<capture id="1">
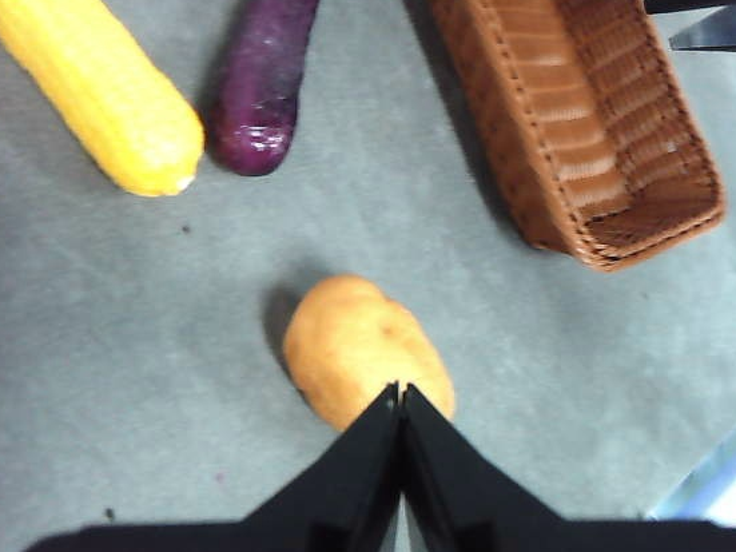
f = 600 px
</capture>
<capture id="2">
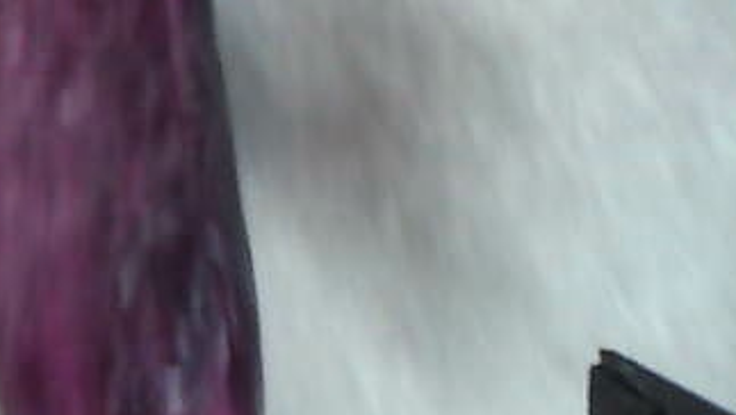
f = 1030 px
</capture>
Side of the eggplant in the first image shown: left.
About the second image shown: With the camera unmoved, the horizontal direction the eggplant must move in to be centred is right.
